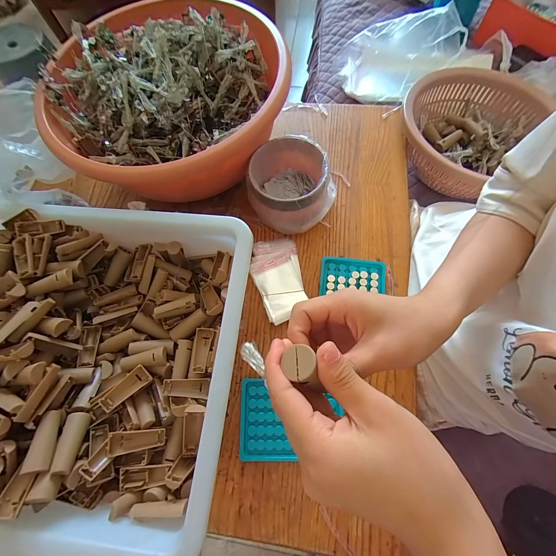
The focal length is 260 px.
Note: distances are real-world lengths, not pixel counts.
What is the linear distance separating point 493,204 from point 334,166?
26.8 cm

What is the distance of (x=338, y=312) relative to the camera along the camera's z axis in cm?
18.6

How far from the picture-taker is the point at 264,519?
0.309 meters

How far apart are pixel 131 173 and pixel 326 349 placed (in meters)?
0.313

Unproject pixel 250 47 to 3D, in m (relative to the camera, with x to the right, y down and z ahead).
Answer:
(-0.040, -0.341, 0.392)

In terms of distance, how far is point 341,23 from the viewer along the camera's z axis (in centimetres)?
74.8

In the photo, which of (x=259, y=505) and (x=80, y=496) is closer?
(x=80, y=496)

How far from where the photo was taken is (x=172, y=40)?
0.382 m

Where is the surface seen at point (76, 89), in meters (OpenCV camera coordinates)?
(-0.301, -0.282, 0.396)

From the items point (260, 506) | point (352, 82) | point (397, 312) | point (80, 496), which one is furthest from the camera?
point (352, 82)

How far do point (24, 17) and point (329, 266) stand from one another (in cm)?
237.1

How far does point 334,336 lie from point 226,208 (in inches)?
12.67

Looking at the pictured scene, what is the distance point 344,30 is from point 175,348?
930 millimetres

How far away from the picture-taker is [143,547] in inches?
8.34

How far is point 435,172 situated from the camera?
0.458 metres

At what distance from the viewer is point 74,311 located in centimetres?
32.7

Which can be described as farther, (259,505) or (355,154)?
(355,154)

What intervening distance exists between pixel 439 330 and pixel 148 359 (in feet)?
0.941

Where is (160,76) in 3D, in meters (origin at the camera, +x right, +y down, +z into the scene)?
(-0.160, -0.274, 0.360)

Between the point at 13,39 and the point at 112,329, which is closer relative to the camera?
the point at 112,329

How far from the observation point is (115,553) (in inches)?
8.26

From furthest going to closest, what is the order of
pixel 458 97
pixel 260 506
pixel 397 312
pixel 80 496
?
pixel 458 97
pixel 260 506
pixel 80 496
pixel 397 312

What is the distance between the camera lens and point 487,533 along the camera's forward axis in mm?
117
